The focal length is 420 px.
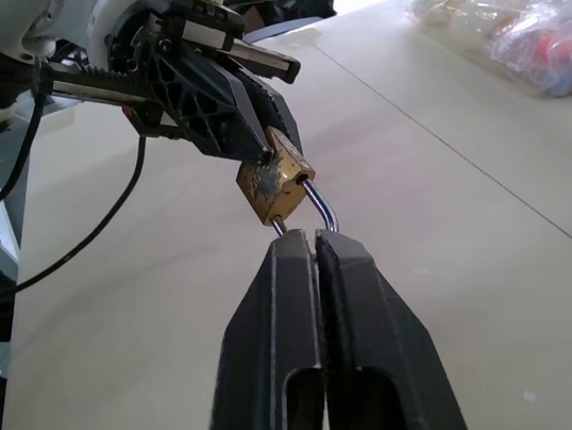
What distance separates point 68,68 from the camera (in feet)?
0.46

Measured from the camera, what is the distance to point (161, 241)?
0.34 m

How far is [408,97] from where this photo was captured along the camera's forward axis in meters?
0.44

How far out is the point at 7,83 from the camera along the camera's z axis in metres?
0.23

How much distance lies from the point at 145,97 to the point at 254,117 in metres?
0.06

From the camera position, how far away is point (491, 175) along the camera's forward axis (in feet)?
1.12

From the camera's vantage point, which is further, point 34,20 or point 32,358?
point 32,358

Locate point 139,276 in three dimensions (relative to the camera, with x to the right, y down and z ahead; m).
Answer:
(-0.113, 0.047, 0.321)

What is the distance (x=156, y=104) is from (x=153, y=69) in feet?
0.05

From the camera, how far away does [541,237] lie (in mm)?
289

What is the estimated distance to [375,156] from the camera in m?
0.38

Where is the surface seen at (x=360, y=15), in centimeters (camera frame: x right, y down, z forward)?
(10.6, -28.4, 60.2)

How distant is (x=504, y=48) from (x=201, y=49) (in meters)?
0.36

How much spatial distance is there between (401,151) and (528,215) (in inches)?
4.70

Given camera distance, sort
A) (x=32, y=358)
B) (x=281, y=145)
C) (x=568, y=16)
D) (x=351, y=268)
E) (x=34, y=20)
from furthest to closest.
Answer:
(x=568, y=16)
(x=32, y=358)
(x=34, y=20)
(x=281, y=145)
(x=351, y=268)

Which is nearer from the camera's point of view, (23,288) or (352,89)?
(23,288)

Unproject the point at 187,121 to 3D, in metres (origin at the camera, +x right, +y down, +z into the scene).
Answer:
(-0.035, -0.033, 0.150)

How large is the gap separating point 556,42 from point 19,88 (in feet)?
1.35

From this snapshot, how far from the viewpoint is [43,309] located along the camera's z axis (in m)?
0.32

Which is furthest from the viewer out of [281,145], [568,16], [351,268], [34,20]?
[568,16]

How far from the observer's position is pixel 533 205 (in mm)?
311

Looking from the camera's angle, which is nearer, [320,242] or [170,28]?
[320,242]
